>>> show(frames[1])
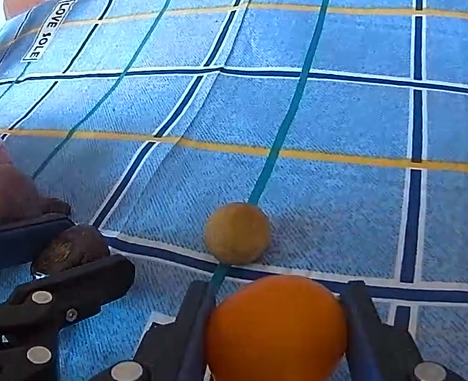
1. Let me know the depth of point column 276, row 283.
Approximately 10.9 cm.
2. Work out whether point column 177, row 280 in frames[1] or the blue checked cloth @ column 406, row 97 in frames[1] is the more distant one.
The blue checked cloth @ column 406, row 97 in frames[1].
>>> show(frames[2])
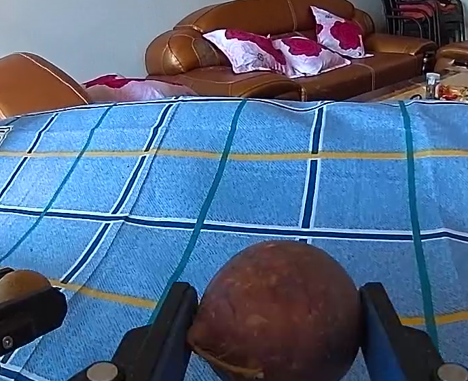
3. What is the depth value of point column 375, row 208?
Approximately 29.4 cm.
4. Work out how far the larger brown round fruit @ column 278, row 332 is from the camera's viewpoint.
Approximately 9.5 cm.
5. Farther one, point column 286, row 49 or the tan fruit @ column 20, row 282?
Point column 286, row 49.
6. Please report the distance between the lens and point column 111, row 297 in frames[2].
Approximately 25.4 cm.
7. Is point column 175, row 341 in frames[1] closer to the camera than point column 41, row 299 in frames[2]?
Yes.
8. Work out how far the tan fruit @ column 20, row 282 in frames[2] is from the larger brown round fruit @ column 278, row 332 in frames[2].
Approximately 12.2 cm.
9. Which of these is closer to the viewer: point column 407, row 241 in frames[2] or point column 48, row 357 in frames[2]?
Point column 48, row 357 in frames[2].
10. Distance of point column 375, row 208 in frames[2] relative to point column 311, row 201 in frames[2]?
Approximately 4.8 cm.
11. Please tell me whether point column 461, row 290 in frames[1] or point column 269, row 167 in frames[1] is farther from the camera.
Point column 269, row 167 in frames[1].
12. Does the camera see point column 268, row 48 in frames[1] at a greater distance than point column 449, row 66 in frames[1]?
Yes.
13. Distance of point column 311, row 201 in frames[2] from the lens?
Approximately 31.1 cm.
